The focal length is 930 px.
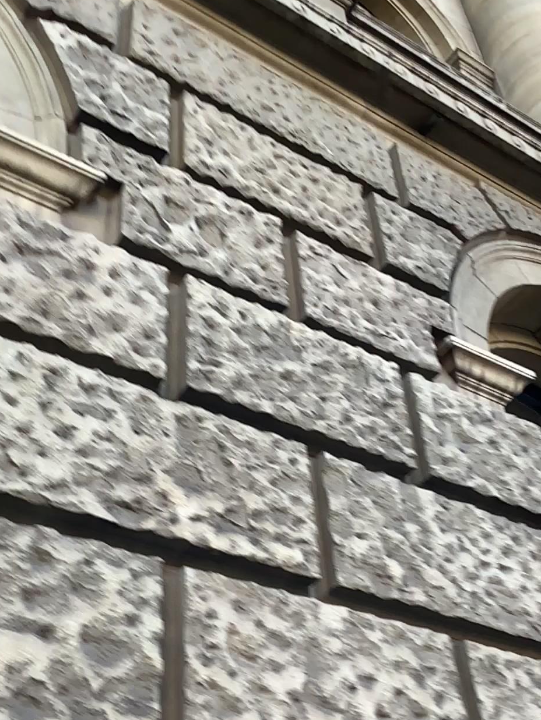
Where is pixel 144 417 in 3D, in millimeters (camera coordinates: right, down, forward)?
(-323, 148, 2386)

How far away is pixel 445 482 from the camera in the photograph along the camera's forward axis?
295 cm

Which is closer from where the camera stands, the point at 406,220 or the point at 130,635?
the point at 130,635

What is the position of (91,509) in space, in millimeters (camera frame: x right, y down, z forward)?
(-408, 341, 2111)

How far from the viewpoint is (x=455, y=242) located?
4.14 metres

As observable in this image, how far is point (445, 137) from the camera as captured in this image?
4.83m

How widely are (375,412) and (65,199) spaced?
1159 millimetres

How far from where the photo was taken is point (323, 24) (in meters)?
4.44

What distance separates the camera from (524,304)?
4.70 meters

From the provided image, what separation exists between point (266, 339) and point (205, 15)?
6.12ft

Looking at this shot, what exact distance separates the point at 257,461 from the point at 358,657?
585 millimetres

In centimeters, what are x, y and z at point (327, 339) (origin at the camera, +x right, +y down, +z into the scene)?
(19, -7, 308)

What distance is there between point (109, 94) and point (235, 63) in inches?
35.1

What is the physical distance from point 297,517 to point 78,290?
0.85 m

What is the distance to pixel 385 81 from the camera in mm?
4664

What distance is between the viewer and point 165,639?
202cm

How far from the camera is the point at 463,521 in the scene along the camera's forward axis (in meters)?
2.88

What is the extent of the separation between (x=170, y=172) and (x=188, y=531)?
142 cm

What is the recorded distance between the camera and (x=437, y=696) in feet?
7.71
